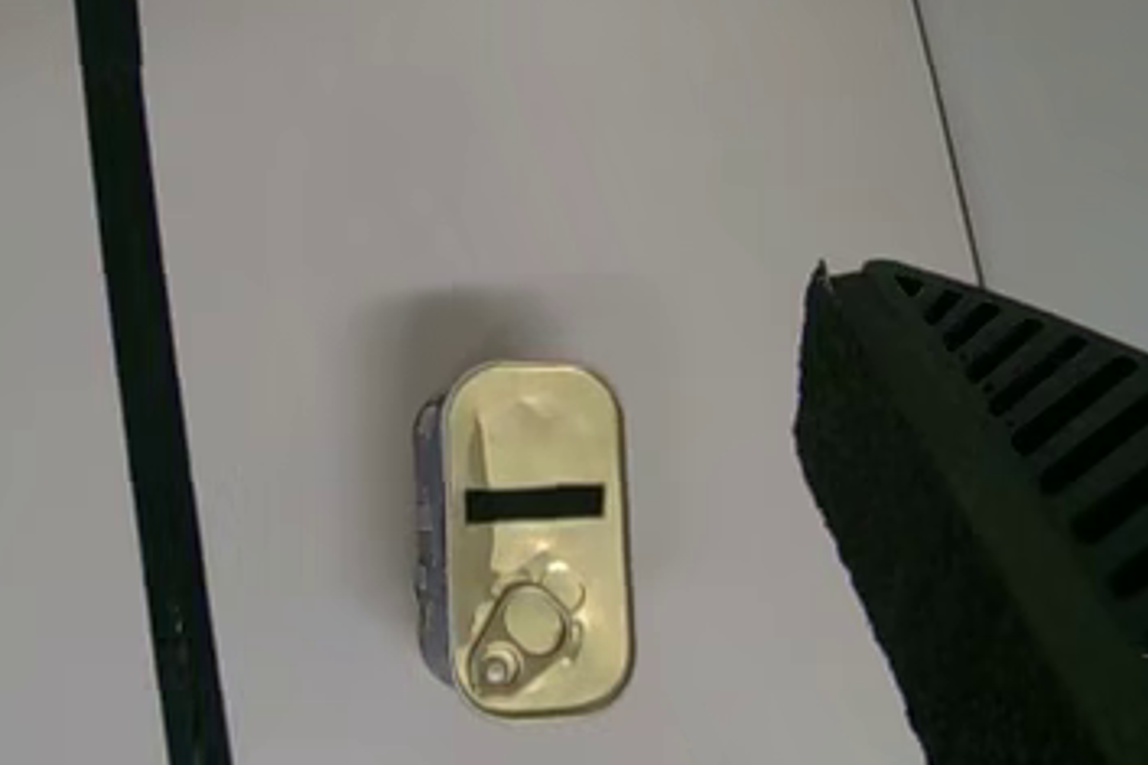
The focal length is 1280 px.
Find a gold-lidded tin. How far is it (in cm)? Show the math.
Position in the image: (521, 447)
Opposite edges: (513, 362), (530, 716)
Size in pixels = √((530 - 513)² + (716 - 362)²) = 354 px
True size ≈ 10.0 cm
Depth = focal length × true size / size in pixels = 1280 × 10.0 / 354 = 36.2 cm
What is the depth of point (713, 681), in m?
0.42
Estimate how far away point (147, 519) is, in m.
0.39
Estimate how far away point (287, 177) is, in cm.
42.2
